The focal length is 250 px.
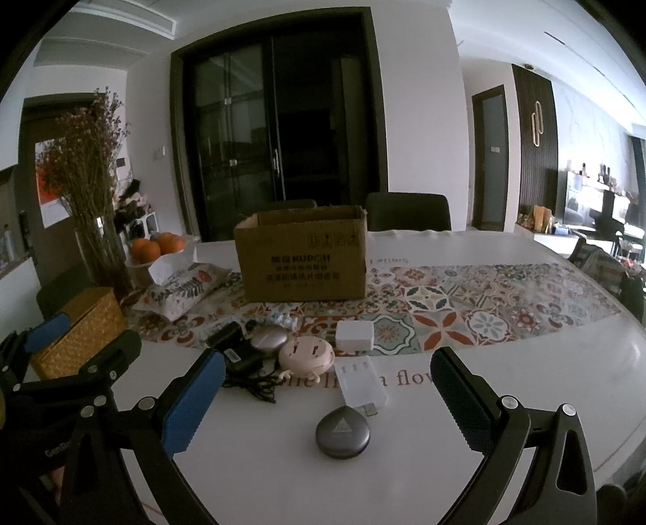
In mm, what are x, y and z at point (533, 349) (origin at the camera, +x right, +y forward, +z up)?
(327, 281, -112)

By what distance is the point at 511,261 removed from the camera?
1.834ft

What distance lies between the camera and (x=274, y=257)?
42.0 centimetres

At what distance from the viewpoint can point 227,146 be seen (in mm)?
1571

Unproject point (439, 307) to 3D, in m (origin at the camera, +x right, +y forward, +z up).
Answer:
(0.203, 0.417, -0.053)

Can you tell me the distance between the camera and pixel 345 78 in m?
1.375

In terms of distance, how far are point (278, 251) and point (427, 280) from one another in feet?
1.038

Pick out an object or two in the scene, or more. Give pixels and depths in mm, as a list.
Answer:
- round pink case (306, 353): 296 mm
- patterned runner (464, 299): 428 mm
- flat white box (359, 381): 273 mm
- round grey case (342, 431): 204 mm
- small white block (355, 334): 341 mm
- white table (525, 364): 261 mm

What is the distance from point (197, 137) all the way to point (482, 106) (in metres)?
3.699

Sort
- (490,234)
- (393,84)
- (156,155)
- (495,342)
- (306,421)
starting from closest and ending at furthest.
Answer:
1. (306,421)
2. (495,342)
3. (490,234)
4. (393,84)
5. (156,155)

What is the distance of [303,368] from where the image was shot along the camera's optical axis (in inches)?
10.94

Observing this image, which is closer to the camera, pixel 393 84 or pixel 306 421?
pixel 306 421

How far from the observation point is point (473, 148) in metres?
2.825

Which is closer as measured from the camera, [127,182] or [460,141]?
[460,141]

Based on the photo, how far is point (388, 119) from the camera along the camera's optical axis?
4.323 ft

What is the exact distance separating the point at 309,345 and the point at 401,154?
1.507 m

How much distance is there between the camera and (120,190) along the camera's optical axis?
4.842ft

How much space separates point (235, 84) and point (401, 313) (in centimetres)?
192.7
